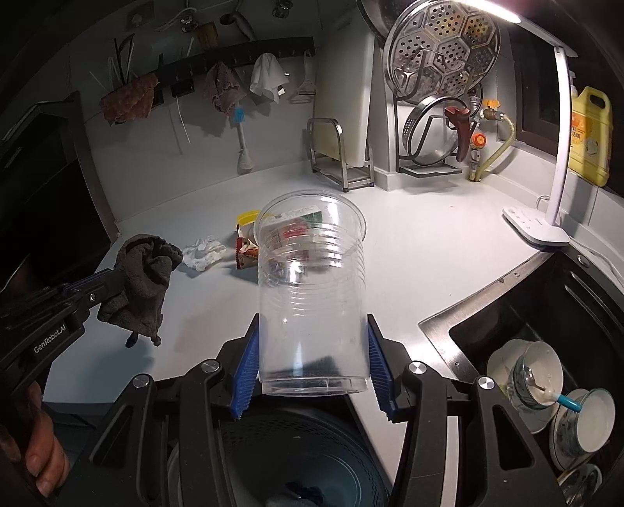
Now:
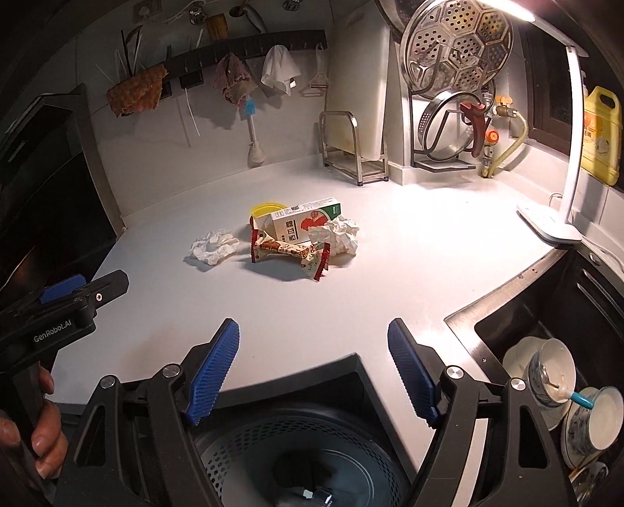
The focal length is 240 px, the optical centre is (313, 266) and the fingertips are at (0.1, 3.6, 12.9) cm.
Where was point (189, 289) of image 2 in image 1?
[179, 294]
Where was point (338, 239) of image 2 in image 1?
[318, 247]
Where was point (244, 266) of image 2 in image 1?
[230, 273]
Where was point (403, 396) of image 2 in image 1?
[371, 395]
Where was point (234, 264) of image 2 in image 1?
[221, 270]
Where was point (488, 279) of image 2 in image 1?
[466, 284]
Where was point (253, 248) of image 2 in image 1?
[237, 255]
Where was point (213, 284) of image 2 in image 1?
[202, 290]
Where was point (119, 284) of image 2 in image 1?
[114, 284]
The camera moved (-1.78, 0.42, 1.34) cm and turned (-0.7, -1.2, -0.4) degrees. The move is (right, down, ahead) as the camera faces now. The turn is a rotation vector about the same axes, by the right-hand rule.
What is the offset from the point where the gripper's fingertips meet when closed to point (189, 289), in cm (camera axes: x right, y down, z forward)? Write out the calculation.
In image 1: (179, 294)
Lens distortion: too large to triangulate
Depth by eye ~ 30.1 cm
Right of the camera ~ -17.2 cm
Down from the camera ~ 3.2 cm
From the fingertips = (right, down, depth) - fingertips = (-17.2, 3.2, 30.1) - (0.1, 3.6, 12.9) = (-17.3, -0.4, 17.2) cm
Between the fingers? no
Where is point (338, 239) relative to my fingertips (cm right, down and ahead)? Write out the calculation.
In image 1: (318, 247)
Lens distortion: small
Corrected for the turn = (318, 247) rotated by (0.7, 1.2, 0.4) degrees = (323, 244)
Parallax in x = 323 - 338 = -15 px
Pixels from centre = 323 - 313 = 10 px
Depth = (focal length * move right - pixels from centre * move ahead) / parallax = (240 * (-1.78) - 10 * 1.34) / (-15) = (-427.2 - 13.4) / (-15) = -440.6 / (-15) = 29.4 cm
Right of the camera = (x - centre x) * depth / focal length = (338 - 313) * 29.4 / 240 = 3.1 cm
Down from the camera = (y - centre y) * depth / focal length = (239 - 266) * 29.4 / 240 = -3.3 cm
From the fingertips = (right, down, depth) - fingertips = (3.1, -3.3, 29.4) - (0.1, 3.6, 12.9) = (3.0, -6.9, 16.5) cm
Between the fingers? no
